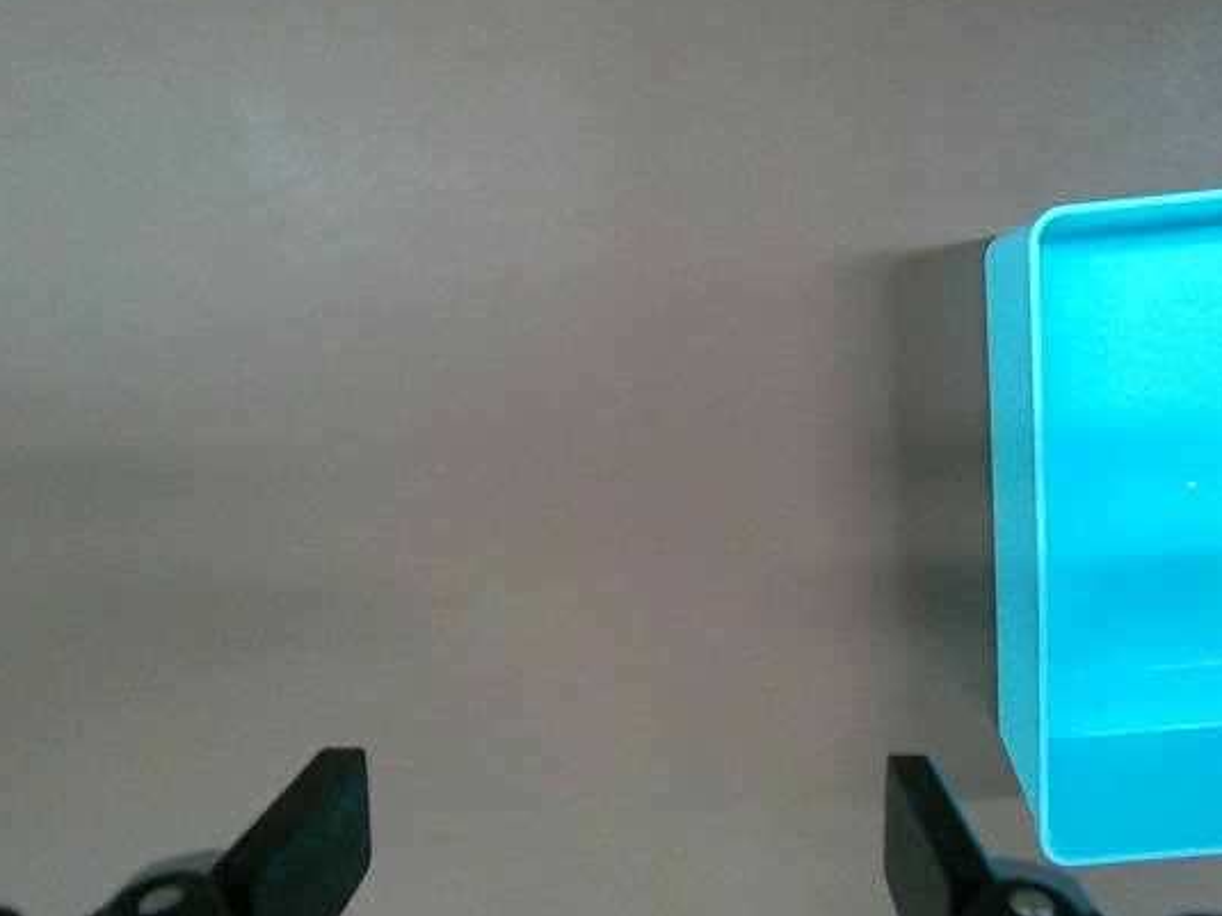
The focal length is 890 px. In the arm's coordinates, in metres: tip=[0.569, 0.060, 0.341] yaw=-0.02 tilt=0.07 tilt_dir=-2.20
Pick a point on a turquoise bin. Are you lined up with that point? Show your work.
Turquoise bin: at (1202, 355)
Where the gripper would land: (693, 446)
Offset right in the picture ≈ 0.282 m
Offset up in the picture ≈ 0.050 m
Picture right, in the arm's axes = (cos(yaw), sin(yaw)) = (cos(-0.02), sin(-0.02)) = (1.000, -0.020)
Picture up, in the arm's axes = (-sin(yaw), cos(yaw)) = (0.020, 1.000)
Move = offset right · picture right + offset up · picture up = 0.282 · (1.000, -0.020) + 0.050 · (0.020, 1.000) = (0.283, 0.044) m
New position = tip + move = (0.569, 0.060) + (0.283, 0.044) = (0.852, 0.104) m
Distance to move = √(0.283² + 0.044²) = 0.286 m
Lined up (within 0.02 m)? 0.286 ≥ 0.02, so no
